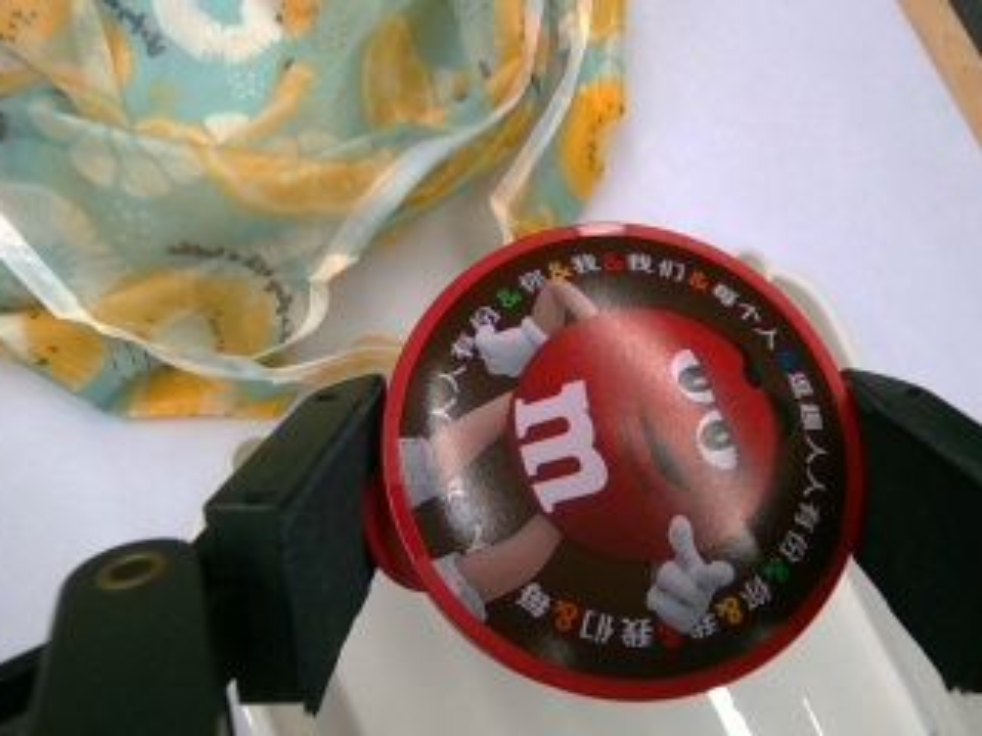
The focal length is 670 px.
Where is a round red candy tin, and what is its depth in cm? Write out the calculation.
Location: (624, 464)
Endpoints: (385, 461), (857, 461)
Size in pixels = 857 − 385 = 472 px
Actual size ≈ 6.3 cm
Depth = focal length × actual size ÷ size in pixels = 670 × 6.3 ÷ 472 = 8.9 cm
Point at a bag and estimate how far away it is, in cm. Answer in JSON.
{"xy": [173, 151], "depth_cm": 15.5}
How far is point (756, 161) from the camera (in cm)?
28.7
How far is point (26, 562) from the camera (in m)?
0.187
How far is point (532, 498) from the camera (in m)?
0.086
